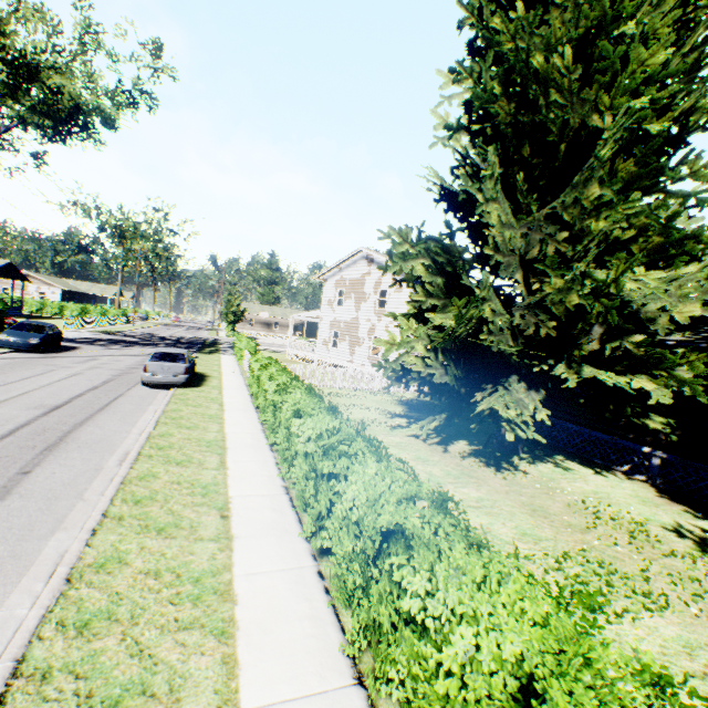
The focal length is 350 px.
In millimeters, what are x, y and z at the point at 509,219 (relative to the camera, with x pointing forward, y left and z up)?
(9555, -4195, 3628)

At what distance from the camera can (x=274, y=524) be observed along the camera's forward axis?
6.06m

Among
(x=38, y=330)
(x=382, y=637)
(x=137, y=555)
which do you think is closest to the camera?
(x=382, y=637)

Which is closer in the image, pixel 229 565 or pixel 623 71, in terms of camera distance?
pixel 229 565

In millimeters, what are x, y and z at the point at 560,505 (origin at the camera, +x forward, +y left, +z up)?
(8664, -5050, -3696)

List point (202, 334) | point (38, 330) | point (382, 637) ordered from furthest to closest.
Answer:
point (202, 334) → point (38, 330) → point (382, 637)

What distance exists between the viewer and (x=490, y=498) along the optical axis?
28.0ft

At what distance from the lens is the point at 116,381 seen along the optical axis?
1582 centimetres

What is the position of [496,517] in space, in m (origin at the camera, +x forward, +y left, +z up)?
(7.60, -3.05, -3.50)

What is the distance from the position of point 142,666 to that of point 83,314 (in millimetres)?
66826

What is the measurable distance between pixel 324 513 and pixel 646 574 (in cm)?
580

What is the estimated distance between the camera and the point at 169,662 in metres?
3.47

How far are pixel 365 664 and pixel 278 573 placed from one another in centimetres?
168

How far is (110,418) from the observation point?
422 inches

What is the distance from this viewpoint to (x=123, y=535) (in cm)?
525

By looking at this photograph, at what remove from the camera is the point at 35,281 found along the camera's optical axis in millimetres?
62281

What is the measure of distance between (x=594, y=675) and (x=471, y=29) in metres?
15.6

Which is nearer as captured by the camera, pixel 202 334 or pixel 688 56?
pixel 688 56

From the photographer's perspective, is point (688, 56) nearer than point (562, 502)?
No

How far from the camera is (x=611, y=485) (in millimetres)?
10594

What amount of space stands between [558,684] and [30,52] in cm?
3216

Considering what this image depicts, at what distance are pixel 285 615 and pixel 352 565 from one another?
960 mm

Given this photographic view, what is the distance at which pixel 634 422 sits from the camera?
10680mm
